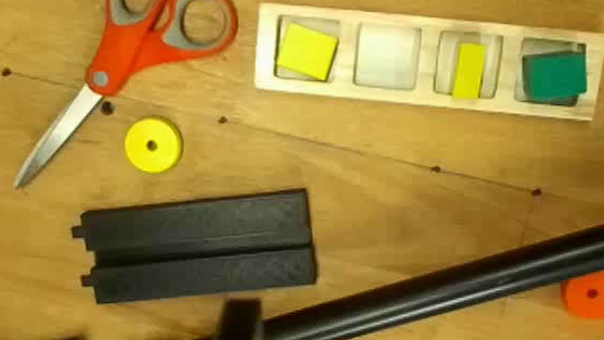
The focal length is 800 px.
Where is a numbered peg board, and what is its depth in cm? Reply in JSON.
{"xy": [356, 54], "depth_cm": 50.2}
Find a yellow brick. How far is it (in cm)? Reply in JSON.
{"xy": [308, 47], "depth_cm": 49.7}
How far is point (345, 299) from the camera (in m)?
0.528
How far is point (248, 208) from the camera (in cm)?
53.1
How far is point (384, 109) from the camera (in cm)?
51.7
